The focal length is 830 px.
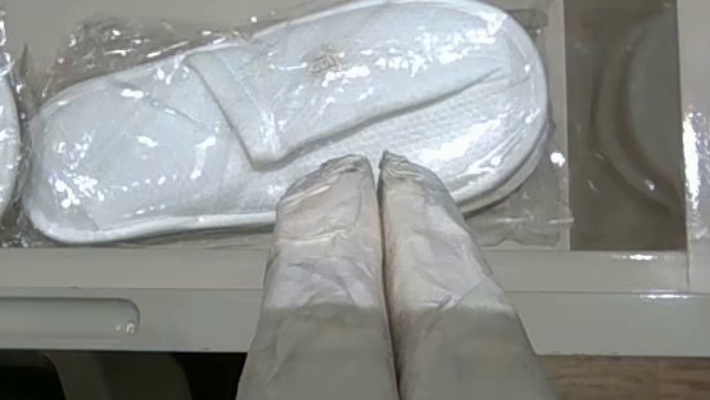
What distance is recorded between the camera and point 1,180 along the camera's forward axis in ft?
1.293

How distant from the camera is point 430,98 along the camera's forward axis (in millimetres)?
404

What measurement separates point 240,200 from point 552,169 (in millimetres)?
162

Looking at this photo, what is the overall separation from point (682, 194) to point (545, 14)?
0.182m

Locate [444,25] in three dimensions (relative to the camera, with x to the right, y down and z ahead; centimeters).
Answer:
(4.4, -8.5, 41.3)

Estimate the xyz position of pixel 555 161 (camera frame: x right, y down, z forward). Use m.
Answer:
(0.103, -0.019, 0.436)

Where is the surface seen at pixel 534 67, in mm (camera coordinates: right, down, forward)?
(86, -63, 409)

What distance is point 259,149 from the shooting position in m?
0.404

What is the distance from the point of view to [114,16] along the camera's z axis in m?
0.455

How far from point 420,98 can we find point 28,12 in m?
0.227

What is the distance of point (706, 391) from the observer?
821 mm

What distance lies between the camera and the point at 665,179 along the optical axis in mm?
318

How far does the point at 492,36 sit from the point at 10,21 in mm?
264

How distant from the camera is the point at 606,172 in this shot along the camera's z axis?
389 mm

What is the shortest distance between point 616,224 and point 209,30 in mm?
235

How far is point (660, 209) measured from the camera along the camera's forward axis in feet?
1.062

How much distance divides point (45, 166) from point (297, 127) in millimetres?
130

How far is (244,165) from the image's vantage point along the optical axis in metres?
0.407
